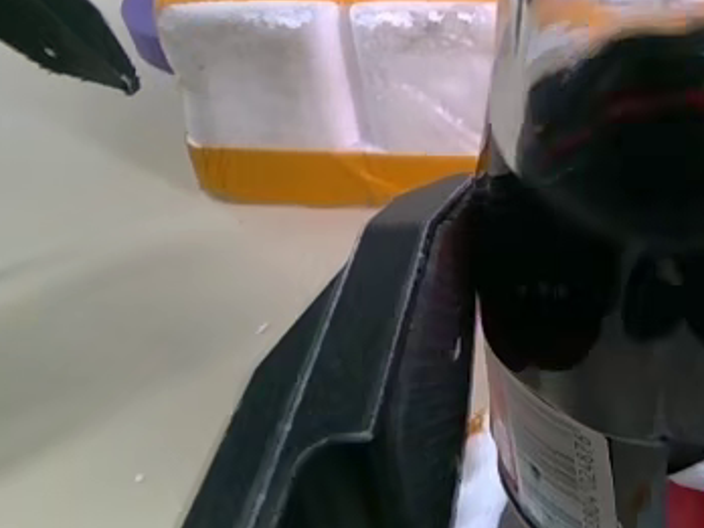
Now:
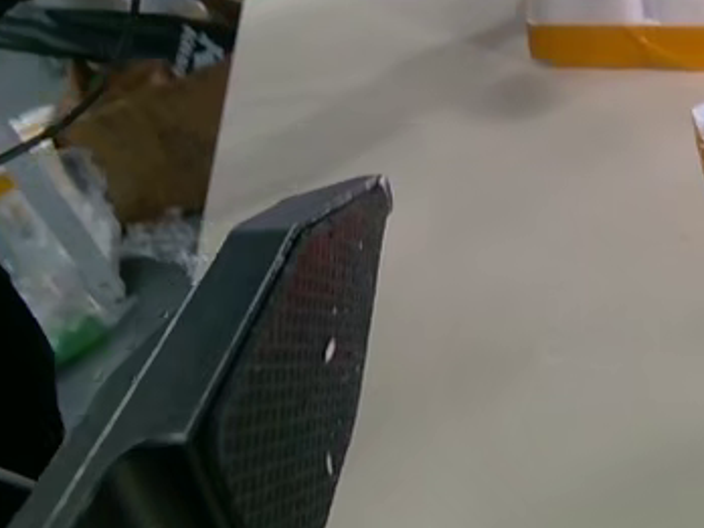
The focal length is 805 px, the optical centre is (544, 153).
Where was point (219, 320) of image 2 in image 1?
on the gripper
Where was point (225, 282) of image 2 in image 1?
on the gripper
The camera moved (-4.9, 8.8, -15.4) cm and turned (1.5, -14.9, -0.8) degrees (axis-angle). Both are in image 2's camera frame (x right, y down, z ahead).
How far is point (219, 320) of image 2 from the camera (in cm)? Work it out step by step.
Match in image 1: it moves with the camera, so can't triangulate
Depth ≈ 6.5 cm
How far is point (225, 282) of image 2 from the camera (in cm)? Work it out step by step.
Match in image 1: it moves with the camera, so can't triangulate
Depth ≈ 7.0 cm
